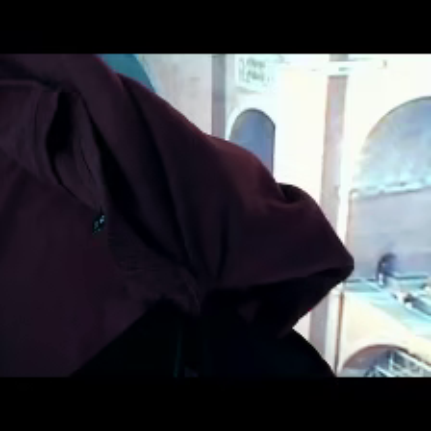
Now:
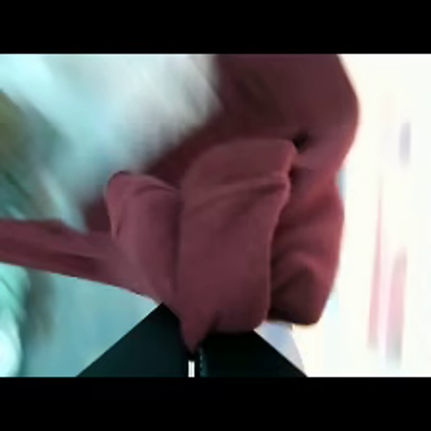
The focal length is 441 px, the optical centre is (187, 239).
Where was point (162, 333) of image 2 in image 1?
on the gripper
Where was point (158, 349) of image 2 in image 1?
on the gripper
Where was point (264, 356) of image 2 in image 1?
on the gripper
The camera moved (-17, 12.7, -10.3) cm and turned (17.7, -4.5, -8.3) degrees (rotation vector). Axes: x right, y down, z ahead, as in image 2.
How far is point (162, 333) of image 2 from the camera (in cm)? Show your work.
Match in image 1: it moves with the camera, so can't triangulate
Estimated depth ≈ 14.7 cm
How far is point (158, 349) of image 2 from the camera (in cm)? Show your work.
Match in image 1: it moves with the camera, so can't triangulate
Estimated depth ≈ 13.6 cm
